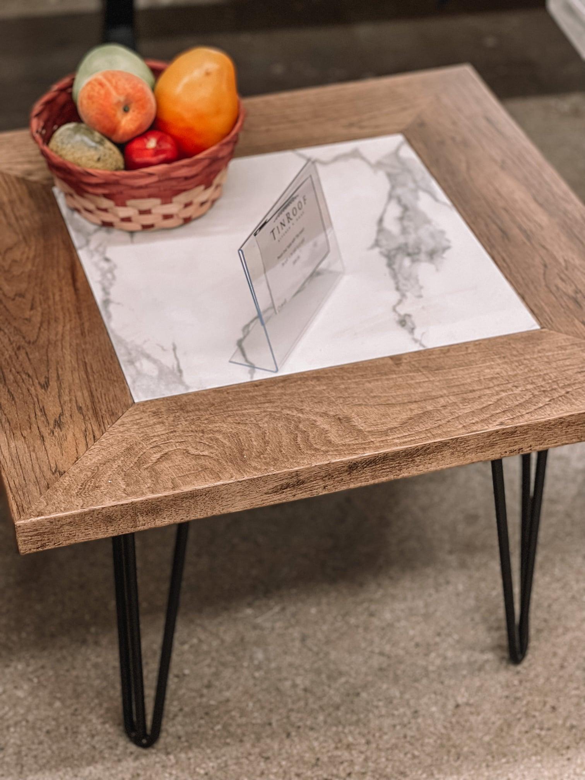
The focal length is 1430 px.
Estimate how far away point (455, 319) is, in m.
1.40
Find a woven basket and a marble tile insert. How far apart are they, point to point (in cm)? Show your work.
Woven basket: at (136, 186), depth ≈ 140.9 cm
Marble tile insert: at (360, 318), depth ≈ 139.9 cm
Offset in the image plane ≈ 25.5 cm
Depth offset = 140.9 - 139.9 = 1.0 cm
Total distance = sqrt(offset in the image plane^2 + depth offset^2) = sqrt(25.5^2 + 1.0^2) = 25.5 cm
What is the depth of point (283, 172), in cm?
157.9
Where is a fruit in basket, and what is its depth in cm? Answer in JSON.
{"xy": [197, 99], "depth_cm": 142.9}
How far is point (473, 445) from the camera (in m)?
1.29
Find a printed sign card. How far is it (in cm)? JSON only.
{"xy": [288, 271], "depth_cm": 137.6}
